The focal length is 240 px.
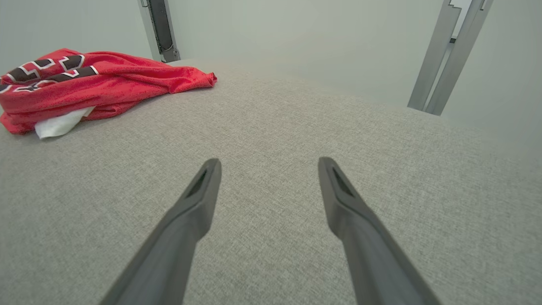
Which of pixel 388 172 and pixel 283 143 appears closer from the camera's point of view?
pixel 388 172

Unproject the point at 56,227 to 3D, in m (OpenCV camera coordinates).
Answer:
(-0.168, 0.059, 0.180)

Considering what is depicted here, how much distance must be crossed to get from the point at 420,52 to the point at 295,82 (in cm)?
34.3

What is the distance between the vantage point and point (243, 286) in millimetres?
143

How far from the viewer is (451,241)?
16.3 centimetres

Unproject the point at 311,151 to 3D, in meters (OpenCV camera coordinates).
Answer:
(0.040, -0.001, 0.238)

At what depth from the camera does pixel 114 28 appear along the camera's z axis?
28.68 inches

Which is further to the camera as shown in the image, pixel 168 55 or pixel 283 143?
pixel 168 55

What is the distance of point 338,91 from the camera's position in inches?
15.08

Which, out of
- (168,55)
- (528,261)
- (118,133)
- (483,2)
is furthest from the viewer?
(168,55)

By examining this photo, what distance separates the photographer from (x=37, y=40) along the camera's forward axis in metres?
0.602

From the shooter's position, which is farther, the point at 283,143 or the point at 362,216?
the point at 283,143

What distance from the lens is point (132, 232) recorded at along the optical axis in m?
0.173

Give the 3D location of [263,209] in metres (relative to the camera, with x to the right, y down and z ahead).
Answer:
(-0.005, 0.043, 0.184)

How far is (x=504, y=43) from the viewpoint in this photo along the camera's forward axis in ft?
1.496

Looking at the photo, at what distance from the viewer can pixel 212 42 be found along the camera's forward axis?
36.36 inches

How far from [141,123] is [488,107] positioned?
667 mm

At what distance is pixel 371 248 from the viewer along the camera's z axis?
0.068m

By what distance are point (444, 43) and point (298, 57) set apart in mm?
366

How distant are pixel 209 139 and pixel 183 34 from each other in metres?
0.949

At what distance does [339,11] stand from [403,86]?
9.60 inches

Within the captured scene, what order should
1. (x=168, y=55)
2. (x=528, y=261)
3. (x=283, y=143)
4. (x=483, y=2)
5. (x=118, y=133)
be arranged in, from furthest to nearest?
(x=168, y=55), (x=483, y=2), (x=118, y=133), (x=283, y=143), (x=528, y=261)

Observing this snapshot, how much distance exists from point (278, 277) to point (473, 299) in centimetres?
10.8
